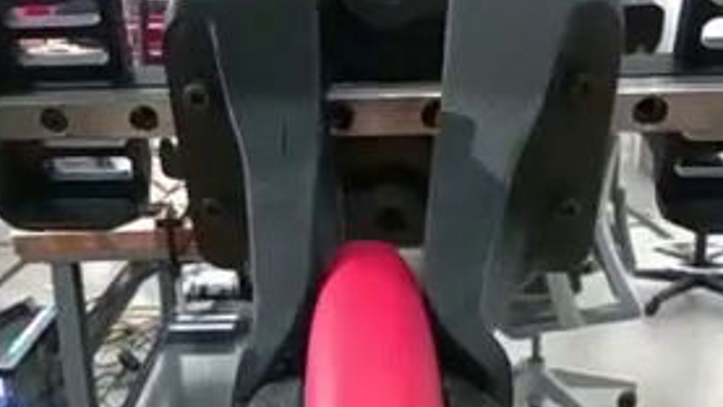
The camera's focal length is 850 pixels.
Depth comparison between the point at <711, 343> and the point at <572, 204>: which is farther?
point at <711, 343>
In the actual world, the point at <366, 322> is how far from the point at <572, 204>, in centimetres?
8.1
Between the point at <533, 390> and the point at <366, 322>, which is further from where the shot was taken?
point at <533, 390>
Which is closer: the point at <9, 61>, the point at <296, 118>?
point at <296, 118>
